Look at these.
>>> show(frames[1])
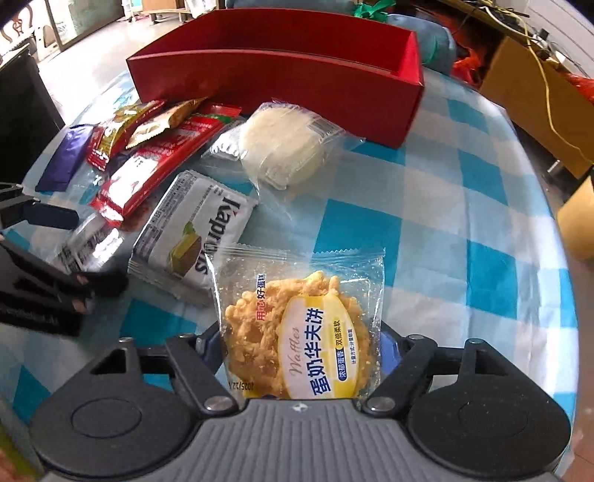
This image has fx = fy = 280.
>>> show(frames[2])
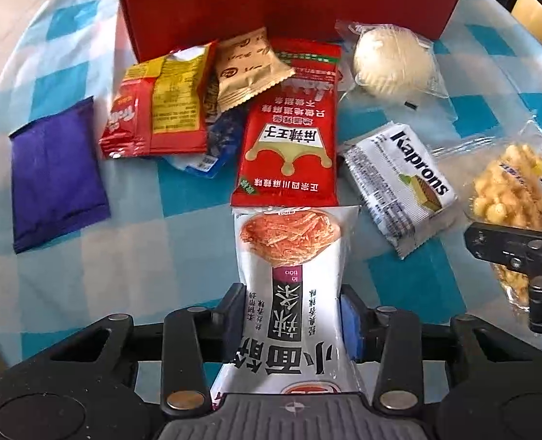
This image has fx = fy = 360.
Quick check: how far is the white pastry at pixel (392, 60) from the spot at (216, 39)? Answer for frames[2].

The 3D distance between the white pastry at pixel (392, 60) and the spot at (216, 39) comes to 0.133 m.

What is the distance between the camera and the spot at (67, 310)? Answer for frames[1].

The estimated depth of the spot at (67, 310) from the camera is 0.101 m.

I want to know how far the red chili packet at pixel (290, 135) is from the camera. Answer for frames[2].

Measured from the camera, the red chili packet at pixel (290, 135) is 0.217 m away.

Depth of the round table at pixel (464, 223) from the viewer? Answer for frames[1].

The camera sees the round table at pixel (464, 223) at a depth of 0.193 m.

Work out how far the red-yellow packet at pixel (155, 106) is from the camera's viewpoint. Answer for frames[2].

Looking through the camera, the red-yellow packet at pixel (155, 106) is about 0.213 m away.

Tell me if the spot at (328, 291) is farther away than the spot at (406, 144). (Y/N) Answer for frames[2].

N.

